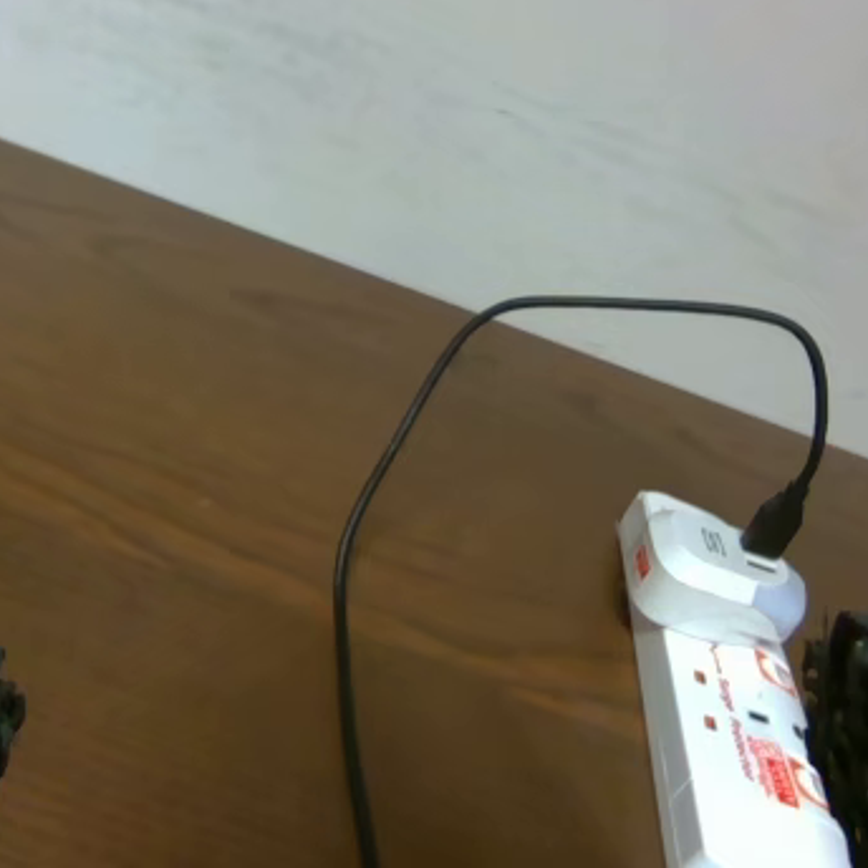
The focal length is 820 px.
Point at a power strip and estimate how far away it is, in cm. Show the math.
Pixel: (720, 599)
Edge pixels: (641, 695), (791, 672)
Size in pixels = sqrt((791 - 641)**2 + (695 - 672)**2) = 152 px
Real size ~ 6.2 cm
Distance from the camera = focal length * real size / size in pixels = 820 * 6.2 / 152 = 33.4 cm
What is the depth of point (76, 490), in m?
0.334
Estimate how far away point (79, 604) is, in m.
0.288
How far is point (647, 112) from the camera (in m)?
0.537
